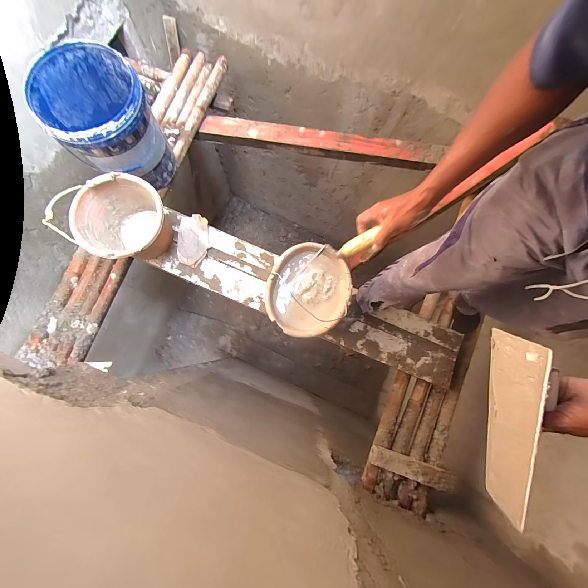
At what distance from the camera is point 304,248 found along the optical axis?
2.685 ft

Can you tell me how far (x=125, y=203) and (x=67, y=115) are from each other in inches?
11.19

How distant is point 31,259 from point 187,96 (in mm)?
919

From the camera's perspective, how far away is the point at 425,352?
3.132 feet

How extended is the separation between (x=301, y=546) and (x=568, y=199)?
0.692m

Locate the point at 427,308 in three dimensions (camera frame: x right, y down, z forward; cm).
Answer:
(51.2, 5.7, 104.4)

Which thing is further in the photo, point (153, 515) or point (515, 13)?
point (515, 13)

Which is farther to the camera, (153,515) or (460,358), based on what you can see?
(460,358)

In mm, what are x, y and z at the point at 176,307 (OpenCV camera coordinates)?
(-977, 115, 2259)

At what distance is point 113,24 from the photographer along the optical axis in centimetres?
98.9

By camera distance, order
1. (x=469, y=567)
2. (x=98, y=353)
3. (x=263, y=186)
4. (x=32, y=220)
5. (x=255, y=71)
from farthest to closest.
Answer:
(x=263, y=186) → (x=98, y=353) → (x=255, y=71) → (x=32, y=220) → (x=469, y=567)

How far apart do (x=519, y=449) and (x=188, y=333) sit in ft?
7.391

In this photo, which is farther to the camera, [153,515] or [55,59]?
[55,59]

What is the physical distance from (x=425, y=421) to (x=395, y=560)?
0.492 meters

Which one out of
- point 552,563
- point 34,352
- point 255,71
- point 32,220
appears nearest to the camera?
point 552,563

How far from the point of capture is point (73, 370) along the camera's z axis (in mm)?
789

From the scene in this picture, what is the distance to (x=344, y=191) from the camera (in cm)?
179.0

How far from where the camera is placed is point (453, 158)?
1.309 ft

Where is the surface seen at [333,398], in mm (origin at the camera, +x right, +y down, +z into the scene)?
(319, 843, 2190)

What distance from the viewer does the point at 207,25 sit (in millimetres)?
1122

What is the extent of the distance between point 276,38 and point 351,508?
1.590 metres

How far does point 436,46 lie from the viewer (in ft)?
2.929

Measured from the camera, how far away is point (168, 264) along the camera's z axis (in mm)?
963
